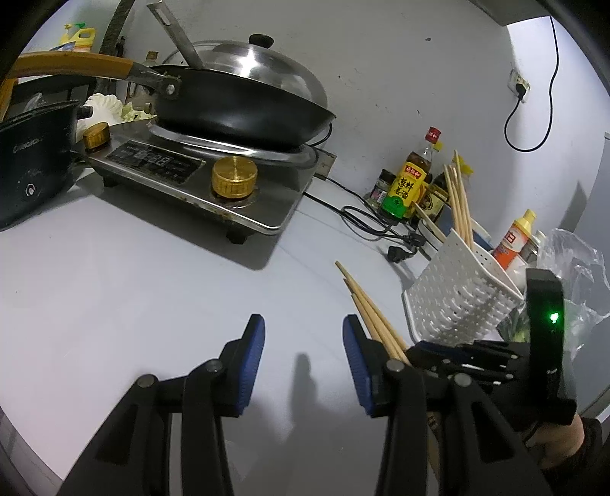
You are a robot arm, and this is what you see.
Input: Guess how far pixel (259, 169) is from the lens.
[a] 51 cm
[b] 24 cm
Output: [b]
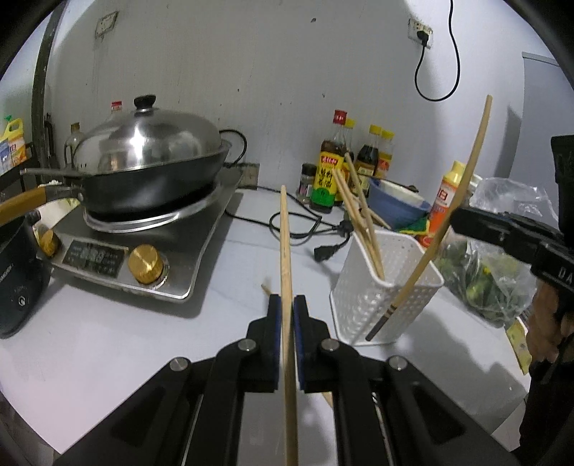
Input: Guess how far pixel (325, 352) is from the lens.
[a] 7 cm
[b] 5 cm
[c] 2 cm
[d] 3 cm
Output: [a]
